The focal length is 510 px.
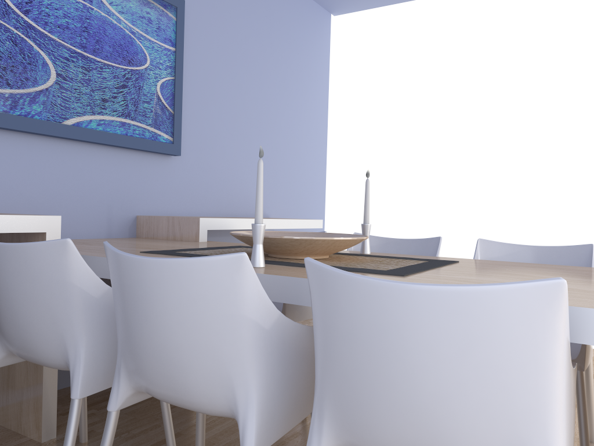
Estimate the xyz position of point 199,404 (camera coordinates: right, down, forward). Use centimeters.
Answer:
(-22, 40, 114)

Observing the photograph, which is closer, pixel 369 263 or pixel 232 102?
pixel 369 263

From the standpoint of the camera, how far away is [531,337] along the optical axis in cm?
76

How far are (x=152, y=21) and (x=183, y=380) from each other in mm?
2261

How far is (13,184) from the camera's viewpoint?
224 centimetres

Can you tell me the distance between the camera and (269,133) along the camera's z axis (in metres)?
3.89

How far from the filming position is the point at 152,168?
2917 millimetres

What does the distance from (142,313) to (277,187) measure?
292cm

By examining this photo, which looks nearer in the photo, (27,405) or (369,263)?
(369,263)

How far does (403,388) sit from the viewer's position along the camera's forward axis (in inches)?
32.9

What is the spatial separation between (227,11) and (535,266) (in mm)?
2617

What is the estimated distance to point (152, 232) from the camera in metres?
2.76

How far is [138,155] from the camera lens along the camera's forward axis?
2.83 meters

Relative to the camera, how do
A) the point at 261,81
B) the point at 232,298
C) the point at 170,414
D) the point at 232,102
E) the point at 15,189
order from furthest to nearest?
the point at 261,81 > the point at 232,102 > the point at 15,189 > the point at 170,414 > the point at 232,298

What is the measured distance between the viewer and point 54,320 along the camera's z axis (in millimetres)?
1383

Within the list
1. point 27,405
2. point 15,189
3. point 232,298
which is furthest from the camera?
point 15,189

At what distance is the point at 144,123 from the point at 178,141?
0.88ft

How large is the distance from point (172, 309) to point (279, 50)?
128 inches

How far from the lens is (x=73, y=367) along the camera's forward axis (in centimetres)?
138

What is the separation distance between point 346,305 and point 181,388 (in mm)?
485

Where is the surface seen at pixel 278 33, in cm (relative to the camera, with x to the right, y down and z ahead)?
(-14, -145, 395)

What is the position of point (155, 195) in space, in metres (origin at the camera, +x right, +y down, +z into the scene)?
(-0.81, -0.15, 2.94)

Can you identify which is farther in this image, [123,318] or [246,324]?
[123,318]
